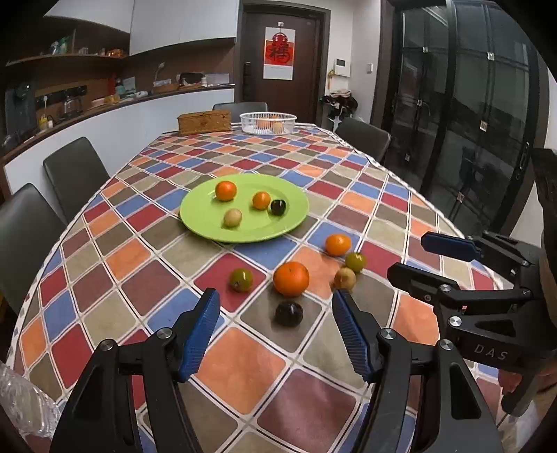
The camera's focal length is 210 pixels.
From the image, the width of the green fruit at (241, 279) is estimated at 27 mm.
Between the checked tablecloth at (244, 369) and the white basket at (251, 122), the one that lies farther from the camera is the white basket.
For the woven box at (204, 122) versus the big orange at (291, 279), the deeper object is the woven box.
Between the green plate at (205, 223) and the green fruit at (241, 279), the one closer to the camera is the green fruit.
